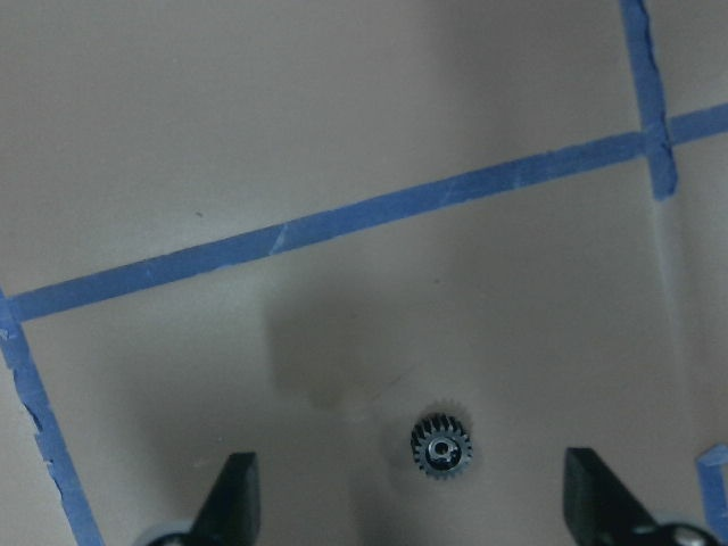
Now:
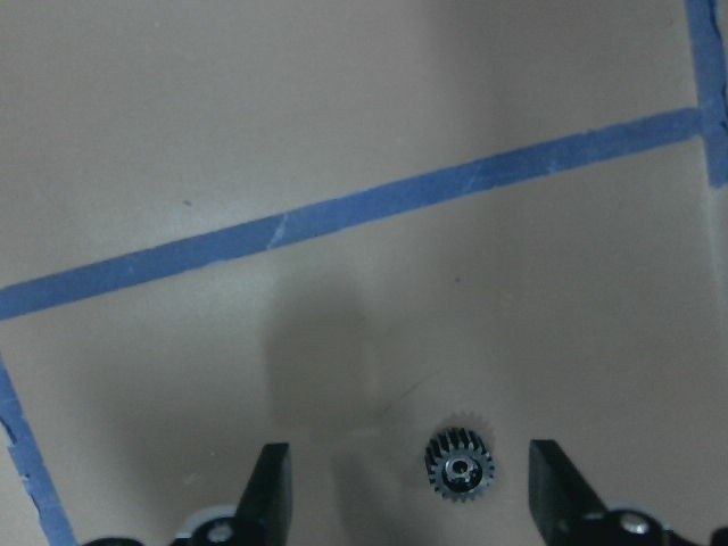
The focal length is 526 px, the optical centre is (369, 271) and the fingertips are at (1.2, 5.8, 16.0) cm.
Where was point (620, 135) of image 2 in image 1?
[575, 156]
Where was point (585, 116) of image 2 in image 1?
[544, 138]
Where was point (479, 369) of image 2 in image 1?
[458, 360]
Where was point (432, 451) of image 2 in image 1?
[417, 434]
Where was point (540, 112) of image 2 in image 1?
[506, 135]
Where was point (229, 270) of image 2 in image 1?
[235, 273]
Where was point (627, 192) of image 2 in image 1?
[582, 205]
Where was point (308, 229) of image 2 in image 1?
[305, 237]
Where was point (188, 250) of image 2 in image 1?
[199, 256]
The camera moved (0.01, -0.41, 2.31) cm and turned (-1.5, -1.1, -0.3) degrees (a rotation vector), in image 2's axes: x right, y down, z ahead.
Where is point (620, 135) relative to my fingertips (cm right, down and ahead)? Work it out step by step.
Same point in image 1: (575, 156)
Lens distortion: small
With the camera's turn undone = (575, 156) rotated by (1.5, 1.1, 0.3) degrees = (589, 142)
Disparity in x = 589 - 620 = -31 px
Pixels from centre = 589 - 369 = 220 px
Depth = (focal length × move right - pixels from centre × move ahead) / disparity = (526 × 0.01 - 220 × 2.31) / (-31) = (5.26 - 508.2) / (-31) = -502.94 / (-31) = 16.2 cm
Right of the camera = (x - centre x) × depth / focal length = (620 - 369) × 16.2 / 526 = 7.7 cm
Down from the camera = (y - centre y) × depth / focal length = (135 - 271) × 16.2 / 526 = -4.2 cm
From the fingertips = (right, down, depth) - fingertips = (7.7, -4.2, 16.2) - (1.2, 5.8, 16.0) = (6.5, -10.0, 0.2) cm
Between the fingers? no
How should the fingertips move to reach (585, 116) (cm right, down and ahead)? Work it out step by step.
Same point in image 1: (544, 138)
Lens distortion: small
With the camera's turn undone = (544, 138) rotated by (1.5, 1.1, 0.3) degrees = (557, 123)
Disparity in x = 557 - 585 = -28 px
Pixels from centre = 557 - 369 = 188 px
Depth = (focal length × move right - pixels from centre × move ahead) / disparity = (526 × 0.01 - 188 × 2.31) / (-28) = (5.26 - 434.28) / (-28) = -429.02 / (-28) = 15.3 cm
Right of the camera = (x - centre x) × depth / focal length = (585 - 369) × 15.3 / 526 = 6.3 cm
Down from the camera = (y - centre y) × depth / focal length = (116 - 271) × 15.3 / 526 = -4.5 cm
From the fingertips = (right, down, depth) - fingertips = (6.3, -4.5, 15.3) - (1.2, 5.8, 16.0) = (5.1, -10.3, -0.7) cm
Between the fingers? no
